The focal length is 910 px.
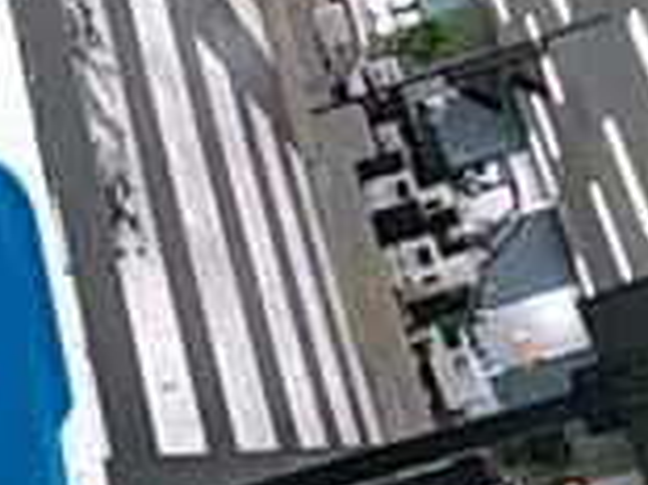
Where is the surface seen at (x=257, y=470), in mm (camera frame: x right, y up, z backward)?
(-261, -866, -3444)

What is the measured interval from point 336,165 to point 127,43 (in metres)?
4.133

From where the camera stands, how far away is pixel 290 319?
484.8cm

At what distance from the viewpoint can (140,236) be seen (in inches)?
118.49

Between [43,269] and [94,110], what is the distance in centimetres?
265.8

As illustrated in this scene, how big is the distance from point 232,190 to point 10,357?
13.446ft

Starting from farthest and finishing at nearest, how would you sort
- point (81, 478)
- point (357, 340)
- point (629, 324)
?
1. point (357, 340)
2. point (629, 324)
3. point (81, 478)

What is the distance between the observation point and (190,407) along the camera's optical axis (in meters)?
2.981

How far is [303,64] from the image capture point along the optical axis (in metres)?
7.722

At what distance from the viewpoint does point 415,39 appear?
8.544 m

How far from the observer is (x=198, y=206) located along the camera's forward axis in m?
3.790

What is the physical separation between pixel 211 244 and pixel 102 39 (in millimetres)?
986

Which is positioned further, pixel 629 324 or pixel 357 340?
pixel 357 340

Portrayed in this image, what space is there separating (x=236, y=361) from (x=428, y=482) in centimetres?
144.2

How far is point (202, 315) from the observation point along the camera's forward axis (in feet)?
11.237

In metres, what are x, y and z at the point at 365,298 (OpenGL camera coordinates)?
(0.330, -0.471, -7.644)

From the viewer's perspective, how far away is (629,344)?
157.5cm

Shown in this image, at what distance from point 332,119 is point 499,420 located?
609.8cm

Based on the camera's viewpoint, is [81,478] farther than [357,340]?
No

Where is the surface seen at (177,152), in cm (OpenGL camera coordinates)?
(-61.8, 37.6, -376.5)

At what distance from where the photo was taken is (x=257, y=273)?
14.429 ft

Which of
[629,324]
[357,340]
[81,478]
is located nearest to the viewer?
[81,478]
